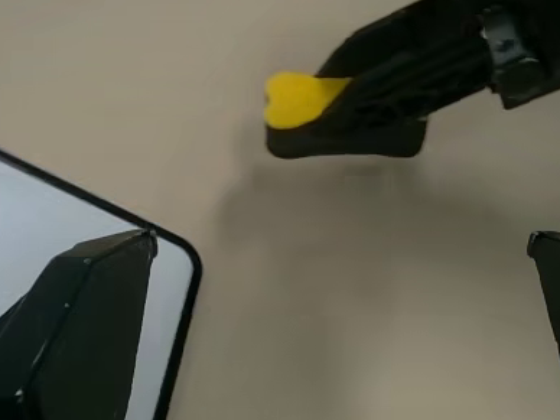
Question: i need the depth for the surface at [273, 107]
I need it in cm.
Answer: About 23.8 centimeters from the camera.

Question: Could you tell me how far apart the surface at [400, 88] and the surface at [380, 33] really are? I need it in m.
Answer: I get 0.035 meters.

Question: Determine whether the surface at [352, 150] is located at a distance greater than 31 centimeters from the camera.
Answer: nope

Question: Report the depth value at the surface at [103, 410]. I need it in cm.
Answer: Roughly 7.7 centimeters.

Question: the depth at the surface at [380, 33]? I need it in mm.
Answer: The camera is 221 millimeters from the surface at [380, 33].

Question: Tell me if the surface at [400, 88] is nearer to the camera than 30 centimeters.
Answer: yep

